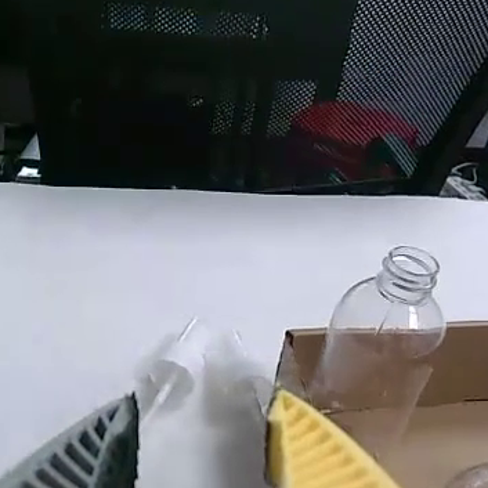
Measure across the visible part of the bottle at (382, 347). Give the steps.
Actual span: about 4.3 cm
Edge pixels: (327, 327), (430, 365)
Apparent span = sqrt((430 - 327)^2 + (365 - 327)^2) = 110 px
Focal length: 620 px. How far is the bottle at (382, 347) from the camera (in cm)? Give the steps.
Distance = focal length * actual span / apparent span = 620 * 4.3 / 110 = 24.2 cm
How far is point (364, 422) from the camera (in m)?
0.276
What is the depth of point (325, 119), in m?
0.651
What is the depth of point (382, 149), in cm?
68.1
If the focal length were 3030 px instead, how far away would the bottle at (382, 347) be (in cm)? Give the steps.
Distance = focal length * actual span / apparent span = 3030 * 4.3 / 110 = 118.4 cm
